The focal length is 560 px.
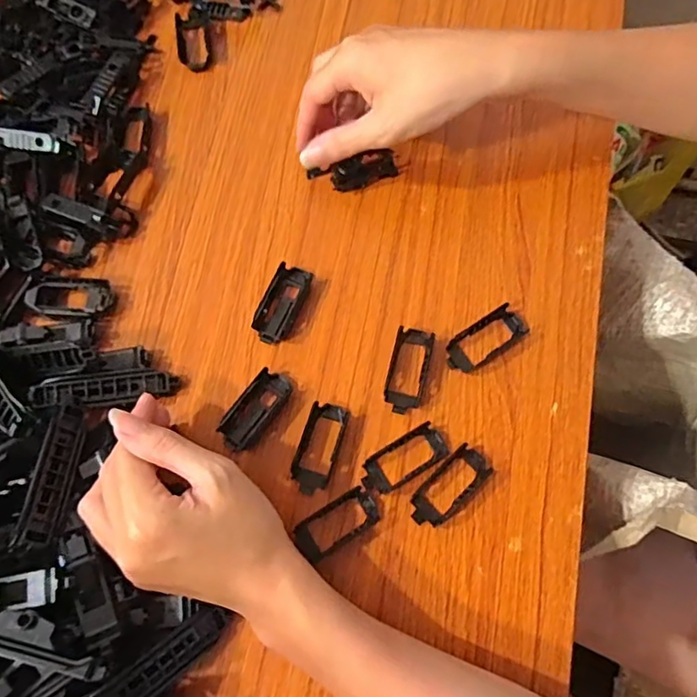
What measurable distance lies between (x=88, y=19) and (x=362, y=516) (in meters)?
0.381

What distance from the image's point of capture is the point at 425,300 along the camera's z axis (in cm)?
34.4

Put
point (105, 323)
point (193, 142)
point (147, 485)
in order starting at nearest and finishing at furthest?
point (147, 485) → point (105, 323) → point (193, 142)

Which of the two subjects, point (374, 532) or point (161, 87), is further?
point (161, 87)

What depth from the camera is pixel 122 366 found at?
12.83 inches

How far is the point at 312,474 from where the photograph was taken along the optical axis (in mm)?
316

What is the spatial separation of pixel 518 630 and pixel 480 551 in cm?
4.3

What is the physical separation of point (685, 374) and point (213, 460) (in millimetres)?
384

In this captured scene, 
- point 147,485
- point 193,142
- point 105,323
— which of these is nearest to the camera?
point 147,485

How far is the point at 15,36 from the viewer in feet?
1.285

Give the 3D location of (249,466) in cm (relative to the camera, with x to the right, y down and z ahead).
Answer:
(-5.7, 6.8, 31.7)

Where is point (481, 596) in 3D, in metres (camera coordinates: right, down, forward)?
(0.071, 0.132, 0.297)

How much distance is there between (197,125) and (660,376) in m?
0.415

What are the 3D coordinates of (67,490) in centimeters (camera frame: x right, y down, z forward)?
(-14.6, 7.4, 28.5)

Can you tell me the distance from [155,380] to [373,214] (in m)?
0.171

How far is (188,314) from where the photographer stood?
13.63 inches

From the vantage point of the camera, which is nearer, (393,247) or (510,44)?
(510,44)

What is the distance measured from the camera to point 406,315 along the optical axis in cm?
34.3

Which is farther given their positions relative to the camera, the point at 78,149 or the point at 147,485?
the point at 78,149

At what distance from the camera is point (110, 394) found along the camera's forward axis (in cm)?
31.7

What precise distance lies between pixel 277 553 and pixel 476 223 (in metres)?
0.232

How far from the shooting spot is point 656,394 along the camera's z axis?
0.488m

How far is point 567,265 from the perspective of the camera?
346mm
